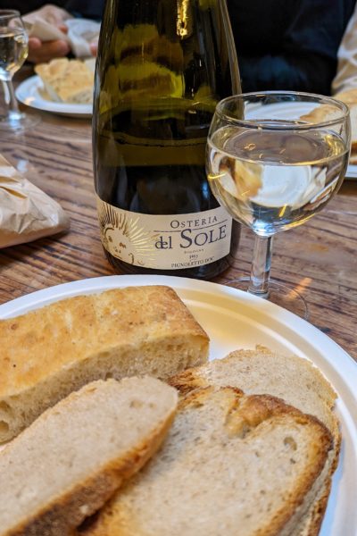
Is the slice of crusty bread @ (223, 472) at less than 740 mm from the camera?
yes
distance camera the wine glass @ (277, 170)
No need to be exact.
445 mm
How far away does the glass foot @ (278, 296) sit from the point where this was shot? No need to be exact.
530 mm
